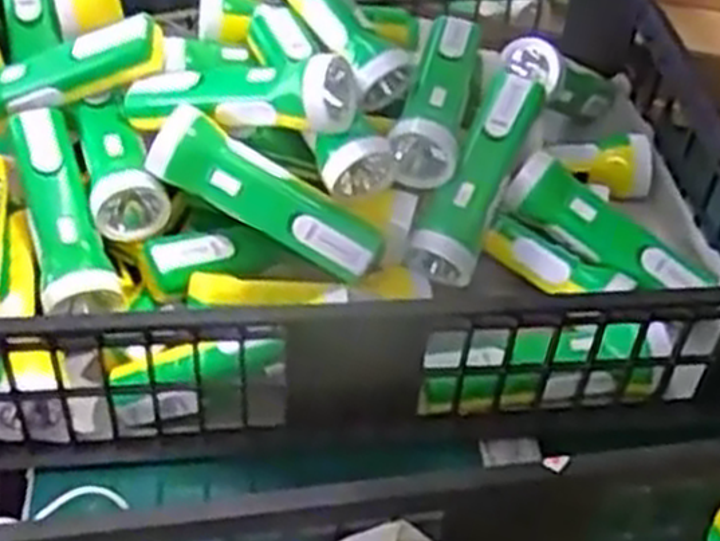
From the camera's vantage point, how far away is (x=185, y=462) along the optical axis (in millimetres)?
707

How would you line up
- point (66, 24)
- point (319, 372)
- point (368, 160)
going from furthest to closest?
point (66, 24)
point (368, 160)
point (319, 372)

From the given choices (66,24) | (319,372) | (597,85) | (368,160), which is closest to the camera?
(319,372)

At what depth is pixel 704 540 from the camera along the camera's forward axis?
0.61 meters

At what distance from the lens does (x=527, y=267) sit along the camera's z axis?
0.78 m

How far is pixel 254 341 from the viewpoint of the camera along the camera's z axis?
2.102 ft

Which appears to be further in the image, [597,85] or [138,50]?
[597,85]

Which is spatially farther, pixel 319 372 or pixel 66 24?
pixel 66 24

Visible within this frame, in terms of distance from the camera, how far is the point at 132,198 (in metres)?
0.74

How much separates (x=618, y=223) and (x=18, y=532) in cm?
48.3

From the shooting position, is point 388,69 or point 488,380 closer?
point 488,380

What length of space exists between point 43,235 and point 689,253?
0.48 m

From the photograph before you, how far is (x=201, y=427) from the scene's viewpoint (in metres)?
0.70

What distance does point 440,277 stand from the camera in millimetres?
768

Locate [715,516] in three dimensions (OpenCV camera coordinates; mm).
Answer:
(198, 136, 599)

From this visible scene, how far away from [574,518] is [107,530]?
243 mm

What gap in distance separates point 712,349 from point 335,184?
27.6 centimetres

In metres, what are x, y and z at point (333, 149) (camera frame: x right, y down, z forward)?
(-0.018, -0.083, 0.724)

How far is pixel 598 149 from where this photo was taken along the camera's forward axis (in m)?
0.89

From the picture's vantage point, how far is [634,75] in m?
0.98

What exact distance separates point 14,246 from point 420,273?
0.953 feet

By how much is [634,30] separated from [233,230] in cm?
41.9

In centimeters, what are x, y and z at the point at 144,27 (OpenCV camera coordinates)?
(-15.5, -17.4, 75.0)
